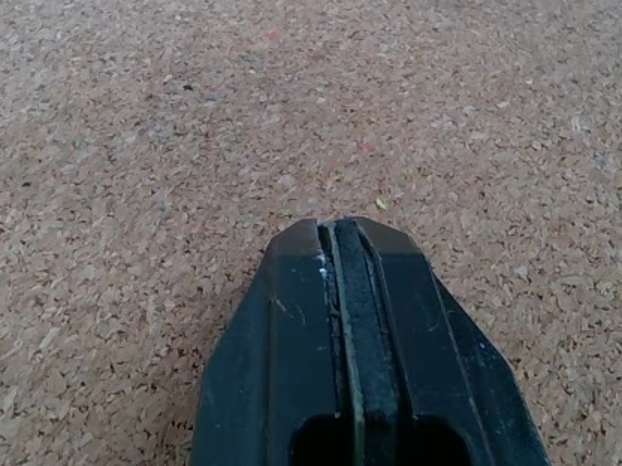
camera depth of the surface at (248, 256) ... 4 inches
camera range to the surface at (71, 132) ... 5 inches
the surface at (367, 30) vs the surface at (410, 132) closest ... the surface at (410, 132)
Distance (the surface at (410, 132), the surface at (71, 132)) ... 3 inches
range to the surface at (533, 130) ... 5 inches
the surface at (145, 460) depth value ... 3 inches
the surface at (87, 130) depth ... 5 inches
